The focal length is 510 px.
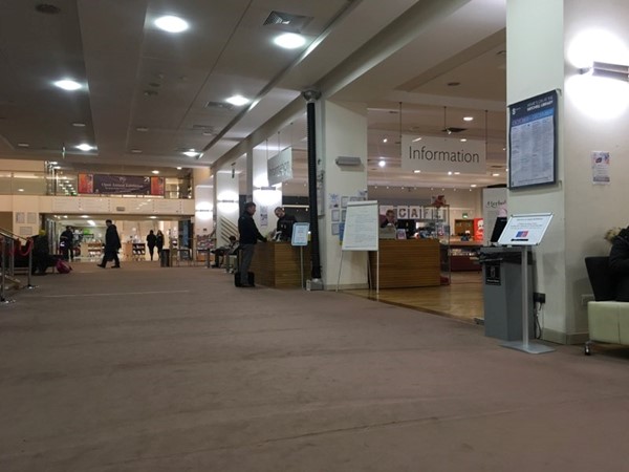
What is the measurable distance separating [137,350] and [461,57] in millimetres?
6073

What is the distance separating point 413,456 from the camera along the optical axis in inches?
79.4

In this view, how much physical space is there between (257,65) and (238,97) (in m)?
1.76

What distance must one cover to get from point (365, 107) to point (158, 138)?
6.64 metres

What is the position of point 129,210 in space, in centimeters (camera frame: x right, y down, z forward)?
(-817, -113, 2250)

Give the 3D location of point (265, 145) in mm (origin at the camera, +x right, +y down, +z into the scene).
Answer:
(-1175, -2186, 12289)

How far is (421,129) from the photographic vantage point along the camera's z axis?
1241cm

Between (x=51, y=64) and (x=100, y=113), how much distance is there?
2188 millimetres

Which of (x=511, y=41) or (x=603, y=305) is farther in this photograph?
(x=511, y=41)

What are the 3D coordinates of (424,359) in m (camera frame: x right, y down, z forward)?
(0.78, 0.87, 3.61)

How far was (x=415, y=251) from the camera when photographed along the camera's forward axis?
8727mm

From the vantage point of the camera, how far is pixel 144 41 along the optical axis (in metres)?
6.77

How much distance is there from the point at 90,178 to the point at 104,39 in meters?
17.1

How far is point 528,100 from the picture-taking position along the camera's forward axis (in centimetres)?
437

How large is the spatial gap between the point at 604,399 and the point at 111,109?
9578 mm

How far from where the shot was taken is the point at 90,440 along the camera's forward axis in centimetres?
221

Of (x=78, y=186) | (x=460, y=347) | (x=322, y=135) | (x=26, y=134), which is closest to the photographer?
(x=460, y=347)

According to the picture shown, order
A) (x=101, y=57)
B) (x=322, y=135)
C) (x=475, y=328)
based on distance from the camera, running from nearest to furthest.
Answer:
1. (x=475, y=328)
2. (x=101, y=57)
3. (x=322, y=135)

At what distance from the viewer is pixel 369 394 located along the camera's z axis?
281 centimetres

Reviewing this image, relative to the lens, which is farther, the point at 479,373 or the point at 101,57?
the point at 101,57

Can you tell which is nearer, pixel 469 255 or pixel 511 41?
pixel 511 41

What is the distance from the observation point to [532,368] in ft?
11.0

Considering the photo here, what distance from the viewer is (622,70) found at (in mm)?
4250
